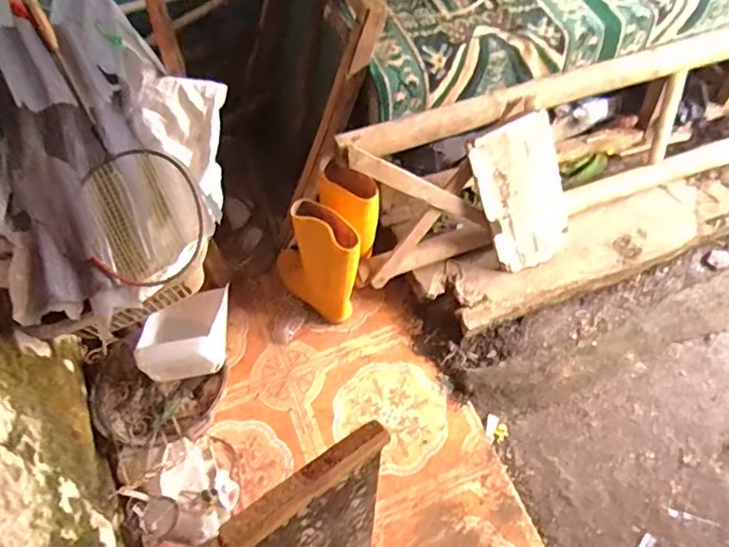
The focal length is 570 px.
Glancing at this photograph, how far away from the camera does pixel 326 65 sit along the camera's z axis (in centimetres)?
155.6

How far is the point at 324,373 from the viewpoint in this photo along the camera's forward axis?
1499mm

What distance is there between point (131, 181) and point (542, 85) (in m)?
0.905

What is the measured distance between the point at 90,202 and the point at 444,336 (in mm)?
900

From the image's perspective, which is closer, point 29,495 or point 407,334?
point 29,495

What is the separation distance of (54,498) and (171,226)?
50.0 centimetres

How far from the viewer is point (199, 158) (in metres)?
1.090

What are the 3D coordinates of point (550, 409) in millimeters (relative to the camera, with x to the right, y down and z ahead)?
(471, 345, 1446)

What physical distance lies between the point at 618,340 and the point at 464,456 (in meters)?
0.516

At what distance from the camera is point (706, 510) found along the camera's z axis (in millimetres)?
1318

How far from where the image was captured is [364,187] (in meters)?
1.306

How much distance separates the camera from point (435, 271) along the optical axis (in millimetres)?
1532

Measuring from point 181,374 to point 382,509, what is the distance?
548 millimetres

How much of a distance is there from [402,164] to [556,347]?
0.630m

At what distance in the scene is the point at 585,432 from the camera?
1421 mm

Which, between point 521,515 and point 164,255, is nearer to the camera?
point 164,255

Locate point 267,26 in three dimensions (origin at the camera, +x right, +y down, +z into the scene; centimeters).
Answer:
(-27.9, -71.3, 165.1)

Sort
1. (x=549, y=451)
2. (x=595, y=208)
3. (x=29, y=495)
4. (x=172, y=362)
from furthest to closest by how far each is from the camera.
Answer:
(x=595, y=208) > (x=549, y=451) > (x=172, y=362) > (x=29, y=495)

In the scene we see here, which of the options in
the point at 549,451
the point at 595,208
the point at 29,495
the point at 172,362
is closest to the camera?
the point at 29,495

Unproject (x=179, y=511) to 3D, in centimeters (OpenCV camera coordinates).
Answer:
(-37.4, 48.1, 115.6)

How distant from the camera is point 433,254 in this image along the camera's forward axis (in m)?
1.539

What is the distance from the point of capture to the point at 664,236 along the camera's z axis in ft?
5.041

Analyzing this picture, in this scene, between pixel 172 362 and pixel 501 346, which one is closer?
pixel 172 362
